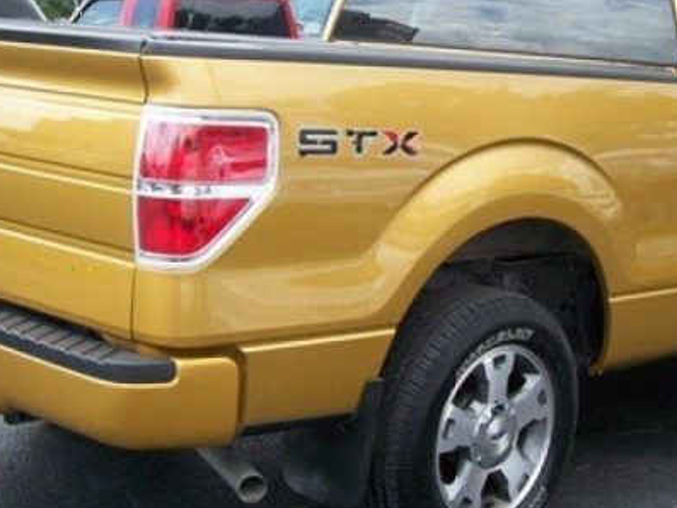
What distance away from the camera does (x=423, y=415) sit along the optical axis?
137 inches

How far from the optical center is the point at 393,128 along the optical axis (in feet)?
10.9

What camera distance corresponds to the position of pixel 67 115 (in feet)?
10.6

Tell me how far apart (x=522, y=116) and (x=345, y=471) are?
1.11 metres

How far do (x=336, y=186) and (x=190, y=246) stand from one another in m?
0.42

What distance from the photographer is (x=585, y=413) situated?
5.28m

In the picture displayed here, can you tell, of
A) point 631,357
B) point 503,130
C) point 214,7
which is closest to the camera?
point 503,130

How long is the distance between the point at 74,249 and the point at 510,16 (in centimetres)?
222

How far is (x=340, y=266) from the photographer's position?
10.8 feet

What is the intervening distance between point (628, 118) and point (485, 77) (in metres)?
0.63

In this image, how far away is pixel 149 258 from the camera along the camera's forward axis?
305cm

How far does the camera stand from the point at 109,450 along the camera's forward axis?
4.65 metres

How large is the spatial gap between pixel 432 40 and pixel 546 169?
1395mm

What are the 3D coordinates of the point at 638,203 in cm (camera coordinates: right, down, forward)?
(95, -16, 404)

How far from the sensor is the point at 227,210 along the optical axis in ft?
9.98

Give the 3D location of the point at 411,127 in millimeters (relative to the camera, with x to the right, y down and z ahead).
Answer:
(193, -334, 3370)

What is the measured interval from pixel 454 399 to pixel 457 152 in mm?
718

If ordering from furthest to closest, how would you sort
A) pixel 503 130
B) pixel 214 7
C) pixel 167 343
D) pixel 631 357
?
pixel 214 7, pixel 631 357, pixel 503 130, pixel 167 343

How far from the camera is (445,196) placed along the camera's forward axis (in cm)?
346

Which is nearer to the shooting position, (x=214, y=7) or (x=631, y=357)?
(x=631, y=357)

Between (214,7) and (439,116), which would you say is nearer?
(439,116)

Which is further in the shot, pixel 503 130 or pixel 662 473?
pixel 662 473

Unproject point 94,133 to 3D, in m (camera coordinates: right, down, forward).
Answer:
(-0.59, -0.29, 3.15)
